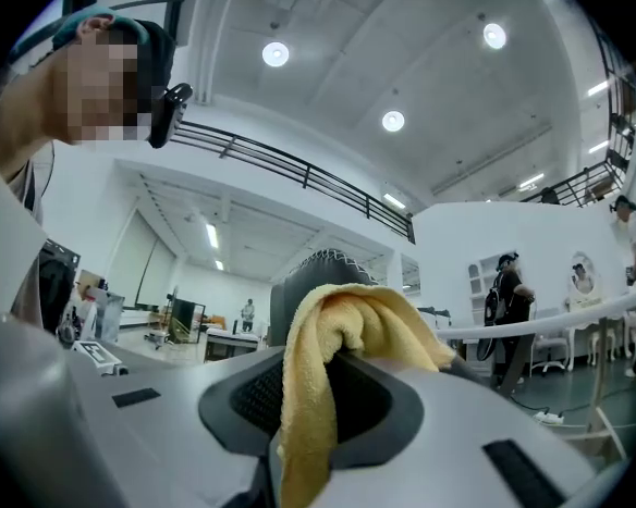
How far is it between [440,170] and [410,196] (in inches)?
68.04

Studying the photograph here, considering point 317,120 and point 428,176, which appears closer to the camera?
point 317,120

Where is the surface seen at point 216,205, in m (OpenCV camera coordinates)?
(-2.028, -1.001, 2.934)

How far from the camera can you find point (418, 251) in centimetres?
374.6

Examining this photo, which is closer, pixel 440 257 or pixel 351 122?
pixel 440 257

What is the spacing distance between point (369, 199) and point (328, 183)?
122.2 centimetres

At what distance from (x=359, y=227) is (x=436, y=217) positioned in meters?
2.212

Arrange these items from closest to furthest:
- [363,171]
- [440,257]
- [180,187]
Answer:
[180,187], [440,257], [363,171]

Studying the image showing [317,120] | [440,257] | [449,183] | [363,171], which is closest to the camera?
[440,257]

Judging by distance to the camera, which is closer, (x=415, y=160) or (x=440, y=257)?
(x=440, y=257)

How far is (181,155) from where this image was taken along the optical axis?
6.113 ft

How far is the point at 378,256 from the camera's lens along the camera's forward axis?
4.308 metres

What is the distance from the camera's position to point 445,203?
3.340 meters

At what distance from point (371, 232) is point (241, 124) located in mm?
3729

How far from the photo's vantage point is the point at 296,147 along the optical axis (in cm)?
353.9

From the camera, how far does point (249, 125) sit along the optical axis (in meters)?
3.095

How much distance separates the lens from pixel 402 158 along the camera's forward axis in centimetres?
484.3

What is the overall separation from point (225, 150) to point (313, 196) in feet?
5.692

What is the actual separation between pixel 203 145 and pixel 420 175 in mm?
6653

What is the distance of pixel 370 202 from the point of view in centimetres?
378.0

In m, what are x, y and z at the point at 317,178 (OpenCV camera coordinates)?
(-0.009, -1.573, 3.296)

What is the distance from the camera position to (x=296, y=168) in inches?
119.29

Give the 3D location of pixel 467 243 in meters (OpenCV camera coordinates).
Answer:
(2.955, -0.252, 2.612)
